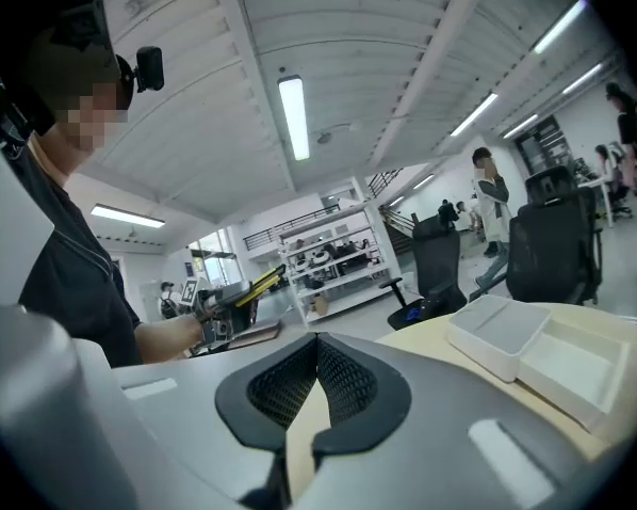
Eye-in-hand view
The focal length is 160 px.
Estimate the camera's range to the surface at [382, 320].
222.4 centimetres
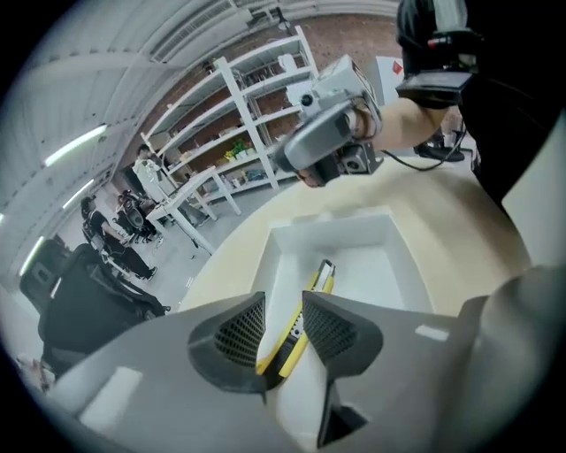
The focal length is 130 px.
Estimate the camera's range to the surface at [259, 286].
16.0 centimetres
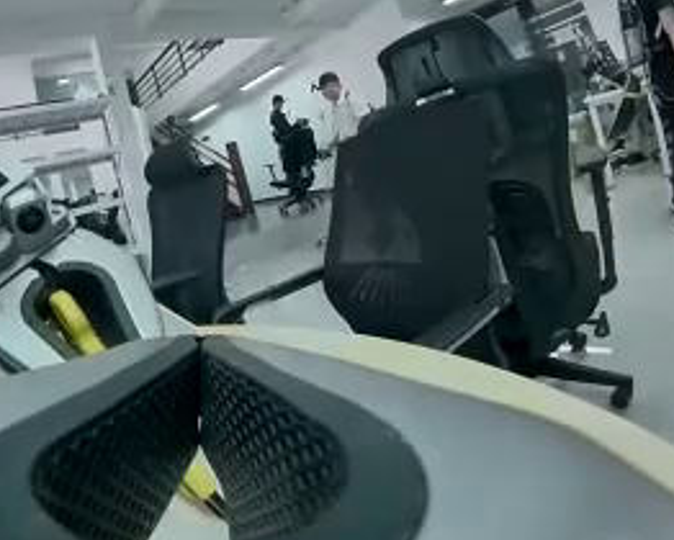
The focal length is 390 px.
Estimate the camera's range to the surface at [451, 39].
80.0 centimetres
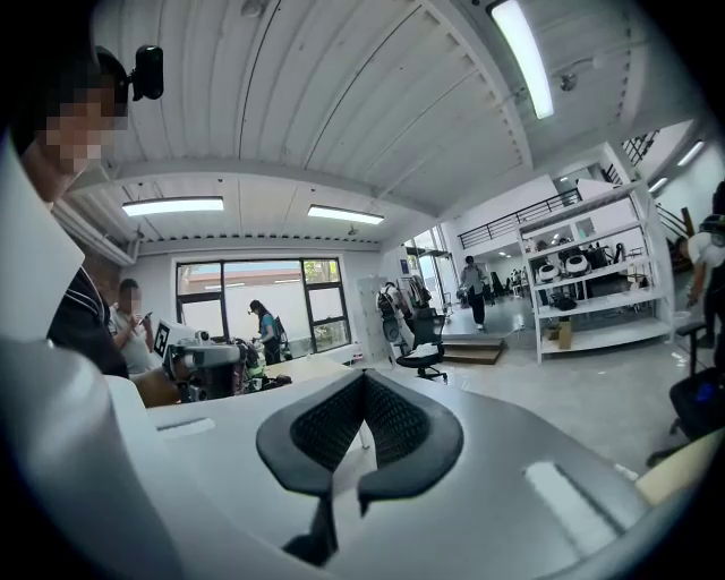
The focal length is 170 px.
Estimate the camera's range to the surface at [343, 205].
265.6 centimetres
